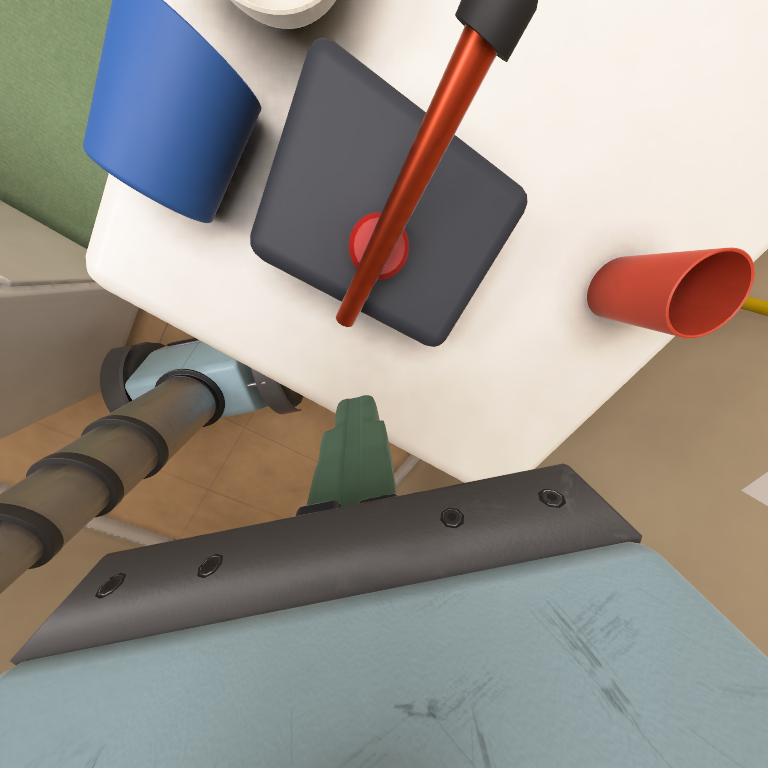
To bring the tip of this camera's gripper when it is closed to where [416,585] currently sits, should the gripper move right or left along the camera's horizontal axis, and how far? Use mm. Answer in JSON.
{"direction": "right", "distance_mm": 19}

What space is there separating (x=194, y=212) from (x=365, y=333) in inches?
6.75

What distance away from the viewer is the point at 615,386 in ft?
1.157

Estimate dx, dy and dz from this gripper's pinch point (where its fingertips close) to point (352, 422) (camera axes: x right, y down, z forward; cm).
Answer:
(0.0, 0.2, -2.8)

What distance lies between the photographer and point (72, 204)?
0.902 metres

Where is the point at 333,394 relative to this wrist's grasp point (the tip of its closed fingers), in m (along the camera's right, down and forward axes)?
(-0.047, -0.003, 0.175)

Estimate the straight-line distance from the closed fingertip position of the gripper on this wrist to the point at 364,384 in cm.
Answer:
17.4

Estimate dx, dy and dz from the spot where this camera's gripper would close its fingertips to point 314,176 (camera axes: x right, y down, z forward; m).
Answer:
(-0.034, -0.158, 0.033)

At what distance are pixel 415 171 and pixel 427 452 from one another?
312 millimetres

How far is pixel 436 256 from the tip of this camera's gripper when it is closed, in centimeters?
14.0

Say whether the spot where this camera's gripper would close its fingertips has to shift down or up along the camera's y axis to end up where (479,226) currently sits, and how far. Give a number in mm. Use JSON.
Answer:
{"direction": "up", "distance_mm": 135}

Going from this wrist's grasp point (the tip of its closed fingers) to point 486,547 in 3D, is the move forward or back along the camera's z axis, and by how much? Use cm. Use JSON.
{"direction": "back", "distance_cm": 10.3}

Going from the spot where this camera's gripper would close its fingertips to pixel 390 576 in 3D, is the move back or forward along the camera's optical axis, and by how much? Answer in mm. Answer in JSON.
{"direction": "back", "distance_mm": 104}

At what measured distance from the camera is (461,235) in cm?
20.6

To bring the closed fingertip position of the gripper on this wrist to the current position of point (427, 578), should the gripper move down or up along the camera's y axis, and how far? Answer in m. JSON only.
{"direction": "down", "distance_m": 0.017}

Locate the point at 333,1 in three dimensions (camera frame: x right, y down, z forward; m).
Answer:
(-0.034, -0.258, 0.183)

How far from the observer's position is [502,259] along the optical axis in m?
0.281

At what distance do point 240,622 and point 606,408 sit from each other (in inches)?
36.06

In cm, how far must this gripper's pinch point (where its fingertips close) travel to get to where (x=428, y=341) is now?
11.7

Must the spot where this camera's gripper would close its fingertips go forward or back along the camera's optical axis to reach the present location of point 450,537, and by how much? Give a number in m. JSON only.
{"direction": "back", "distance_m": 0.100}
